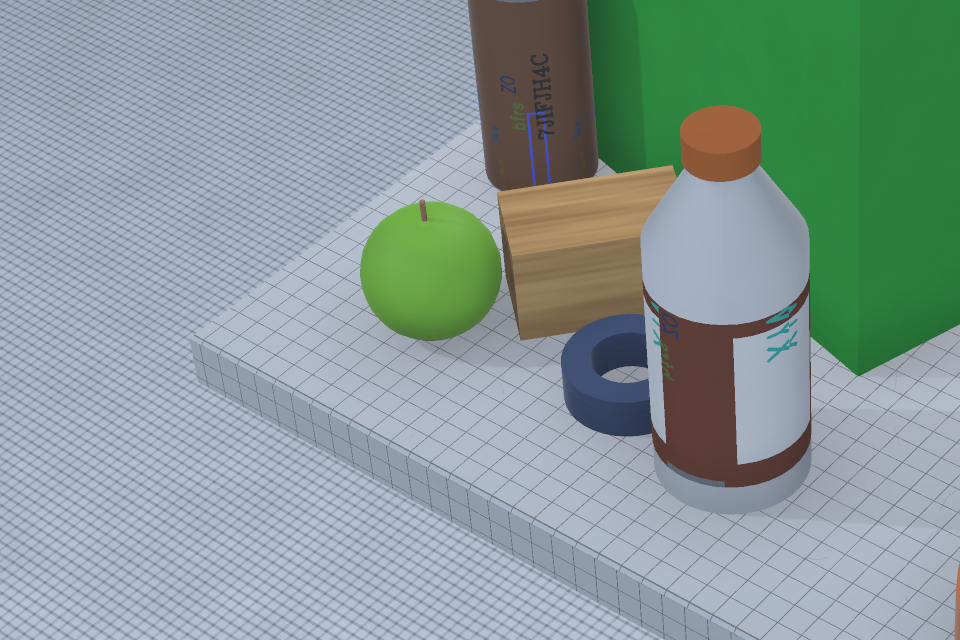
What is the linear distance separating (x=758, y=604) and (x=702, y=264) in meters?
0.138

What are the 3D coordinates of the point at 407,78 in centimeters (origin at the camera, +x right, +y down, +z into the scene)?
(-6.8, -22.8, 252.9)

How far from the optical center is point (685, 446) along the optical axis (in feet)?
3.477

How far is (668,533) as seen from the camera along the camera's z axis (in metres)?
1.070

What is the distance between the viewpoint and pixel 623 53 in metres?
1.197

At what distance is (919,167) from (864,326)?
75 mm

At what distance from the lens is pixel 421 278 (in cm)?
113.5

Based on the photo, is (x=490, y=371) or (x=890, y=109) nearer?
(x=890, y=109)

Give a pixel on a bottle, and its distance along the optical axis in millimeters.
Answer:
(727, 324), 1011 millimeters

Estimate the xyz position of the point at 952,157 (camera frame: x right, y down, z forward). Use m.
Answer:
(0.192, -0.066, 1.088)

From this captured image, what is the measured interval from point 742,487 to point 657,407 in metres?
0.047

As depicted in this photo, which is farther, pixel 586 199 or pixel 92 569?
pixel 92 569

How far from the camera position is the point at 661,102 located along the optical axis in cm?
118.4

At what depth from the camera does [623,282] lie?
45.47 inches

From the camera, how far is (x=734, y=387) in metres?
1.031

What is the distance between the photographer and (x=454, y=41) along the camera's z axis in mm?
2569

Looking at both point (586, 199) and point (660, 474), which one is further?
point (586, 199)

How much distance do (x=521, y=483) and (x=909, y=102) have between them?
0.220 m
